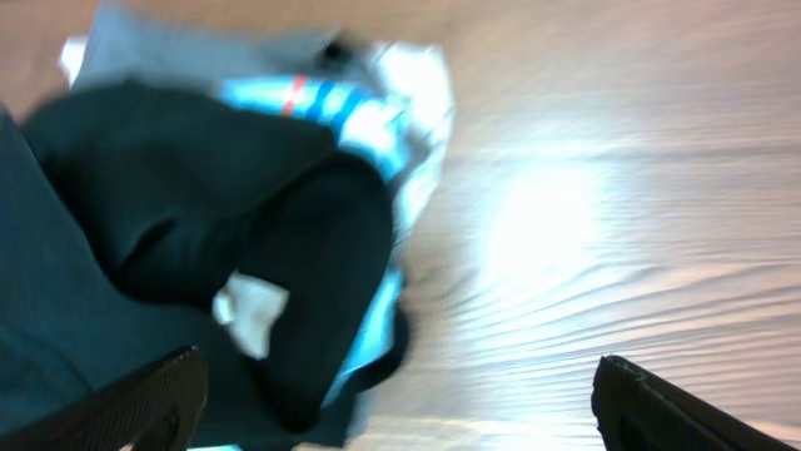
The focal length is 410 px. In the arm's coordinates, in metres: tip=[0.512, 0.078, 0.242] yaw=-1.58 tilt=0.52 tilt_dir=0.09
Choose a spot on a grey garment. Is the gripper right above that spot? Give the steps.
Grey garment: at (165, 54)
Going straight down, the gripper lands at: (417, 285)
Offset right in the image ≈ -0.191 m
Offset up in the image ≈ 0.175 m
Image right, in the arm's axes = (cos(yaw), sin(yaw)) = (cos(-1.58), sin(-1.58)) = (-0.009, -1.000)
Image up, in the arm's axes = (-sin(yaw), cos(yaw)) = (1.000, -0.009)
Move = offset right × image right + offset up × image up = -0.191 × (-0.009, -1.000) + 0.175 × (1.000, -0.009) = (0.177, 0.189) m
Target = tip + move = (0.512, 0.078) + (0.177, 0.189) = (0.689, 0.267) m
Length of the move = √(0.177² + 0.189²) = 0.259 m
Lined up (within 0.02 m)? 0.259 ≥ 0.02, so no
